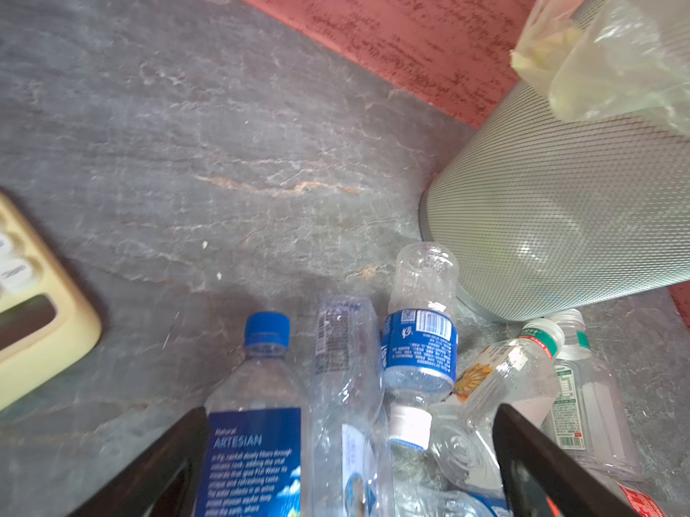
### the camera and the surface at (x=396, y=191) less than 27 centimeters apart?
No

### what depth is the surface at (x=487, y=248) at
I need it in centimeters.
Depth: 29.3 centimeters.

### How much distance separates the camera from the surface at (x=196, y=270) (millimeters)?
Looks like 238 millimeters.

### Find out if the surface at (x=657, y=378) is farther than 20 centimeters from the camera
Yes

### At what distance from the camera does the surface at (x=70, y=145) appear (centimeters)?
It's about 23.9 centimeters away.

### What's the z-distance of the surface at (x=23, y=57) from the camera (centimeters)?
25.2 centimeters from the camera.

